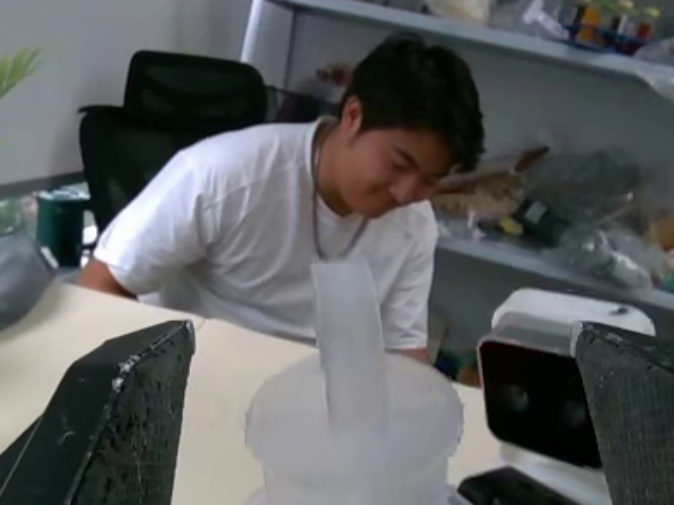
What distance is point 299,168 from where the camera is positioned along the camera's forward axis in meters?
1.064

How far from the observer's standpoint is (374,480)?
0.118 metres

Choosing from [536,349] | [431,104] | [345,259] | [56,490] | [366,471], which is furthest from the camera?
[345,259]

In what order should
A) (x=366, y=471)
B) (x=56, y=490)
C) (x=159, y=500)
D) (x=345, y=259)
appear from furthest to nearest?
(x=345, y=259)
(x=366, y=471)
(x=159, y=500)
(x=56, y=490)

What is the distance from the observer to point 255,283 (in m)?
1.077

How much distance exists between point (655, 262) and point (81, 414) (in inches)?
67.03

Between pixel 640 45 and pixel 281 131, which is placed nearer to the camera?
pixel 281 131

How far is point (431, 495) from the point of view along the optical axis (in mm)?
125

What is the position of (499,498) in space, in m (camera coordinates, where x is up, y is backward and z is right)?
(-0.072, -0.195, 0.047)

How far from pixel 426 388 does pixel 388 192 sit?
2.943ft

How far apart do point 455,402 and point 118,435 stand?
0.259 ft

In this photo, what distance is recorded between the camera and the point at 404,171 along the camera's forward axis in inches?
38.98

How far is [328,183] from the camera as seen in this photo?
106.0cm

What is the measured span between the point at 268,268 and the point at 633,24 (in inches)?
38.92

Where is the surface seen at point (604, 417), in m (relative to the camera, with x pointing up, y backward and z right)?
(-0.024, -0.099, 0.039)

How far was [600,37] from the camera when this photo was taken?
4.930 feet

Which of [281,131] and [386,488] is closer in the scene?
[386,488]

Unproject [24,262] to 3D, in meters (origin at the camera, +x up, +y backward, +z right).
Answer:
(-0.010, -0.655, -0.304)

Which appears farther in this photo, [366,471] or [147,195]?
[147,195]

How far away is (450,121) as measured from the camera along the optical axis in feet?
3.092

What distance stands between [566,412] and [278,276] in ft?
2.994

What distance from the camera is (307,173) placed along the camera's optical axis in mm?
1069

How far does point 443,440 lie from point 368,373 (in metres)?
0.020
